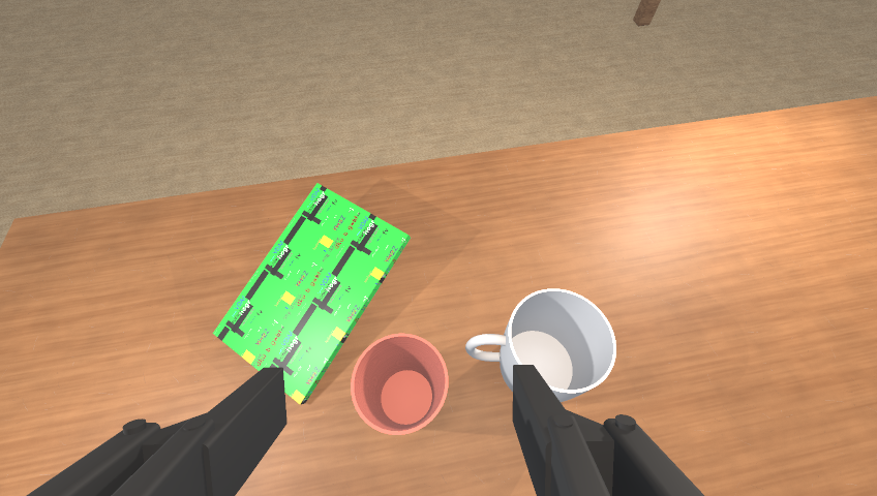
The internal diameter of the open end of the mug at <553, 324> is 0.091 m.
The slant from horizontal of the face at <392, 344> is 81°.
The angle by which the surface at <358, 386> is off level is 79°.
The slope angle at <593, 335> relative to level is 89°.
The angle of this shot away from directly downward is 31°.
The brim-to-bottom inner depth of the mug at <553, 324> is 0.101 m.
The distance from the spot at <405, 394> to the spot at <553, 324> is 0.183 m.
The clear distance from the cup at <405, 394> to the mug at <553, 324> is 0.032 m.
